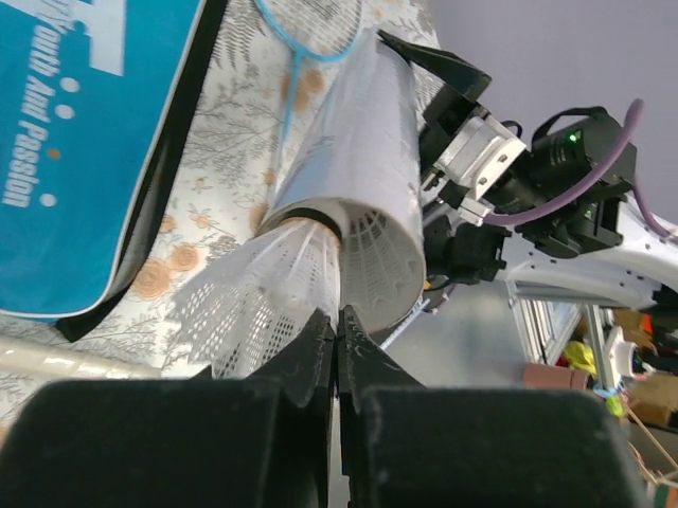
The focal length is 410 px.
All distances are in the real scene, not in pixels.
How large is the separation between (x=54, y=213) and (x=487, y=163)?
0.34 m

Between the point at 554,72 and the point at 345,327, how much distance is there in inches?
30.37

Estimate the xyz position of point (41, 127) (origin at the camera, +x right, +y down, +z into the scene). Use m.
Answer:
(-0.243, -0.106, 0.332)

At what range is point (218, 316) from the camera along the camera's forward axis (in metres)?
0.14

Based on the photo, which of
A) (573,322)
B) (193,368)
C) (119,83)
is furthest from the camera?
(573,322)

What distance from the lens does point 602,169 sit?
0.949 feet

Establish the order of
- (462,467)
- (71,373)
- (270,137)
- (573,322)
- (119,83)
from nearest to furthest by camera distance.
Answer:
(462,467)
(71,373)
(119,83)
(270,137)
(573,322)

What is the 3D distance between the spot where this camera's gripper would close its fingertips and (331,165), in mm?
62

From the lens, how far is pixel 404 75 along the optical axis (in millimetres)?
320

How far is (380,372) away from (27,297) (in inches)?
13.62

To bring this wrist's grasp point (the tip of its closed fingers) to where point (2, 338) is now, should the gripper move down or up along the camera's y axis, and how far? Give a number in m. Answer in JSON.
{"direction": "down", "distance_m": 0.042}

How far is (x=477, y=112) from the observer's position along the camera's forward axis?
31.1 cm

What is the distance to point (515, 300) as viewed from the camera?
3.102ft

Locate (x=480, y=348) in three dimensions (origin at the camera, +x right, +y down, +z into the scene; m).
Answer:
(0.285, 0.185, 0.838)

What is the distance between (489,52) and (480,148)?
598mm

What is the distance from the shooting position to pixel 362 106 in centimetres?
23.5

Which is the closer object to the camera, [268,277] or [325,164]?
[268,277]

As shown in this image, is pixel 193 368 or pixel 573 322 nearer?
pixel 193 368

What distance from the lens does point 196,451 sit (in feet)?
0.10

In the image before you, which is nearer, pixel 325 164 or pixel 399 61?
pixel 325 164

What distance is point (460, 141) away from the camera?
0.28 meters

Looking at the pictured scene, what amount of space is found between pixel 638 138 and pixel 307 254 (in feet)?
2.34

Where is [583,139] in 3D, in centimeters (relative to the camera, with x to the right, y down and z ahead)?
(18.0, -8.8, 30.3)

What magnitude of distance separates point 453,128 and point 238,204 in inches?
9.76

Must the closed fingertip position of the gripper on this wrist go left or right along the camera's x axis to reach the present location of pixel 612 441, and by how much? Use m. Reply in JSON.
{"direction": "right", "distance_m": 0.023}

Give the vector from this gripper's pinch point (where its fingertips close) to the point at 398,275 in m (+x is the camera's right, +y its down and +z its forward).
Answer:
(0.027, -0.012, 0.029)

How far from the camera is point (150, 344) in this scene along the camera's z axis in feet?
1.32
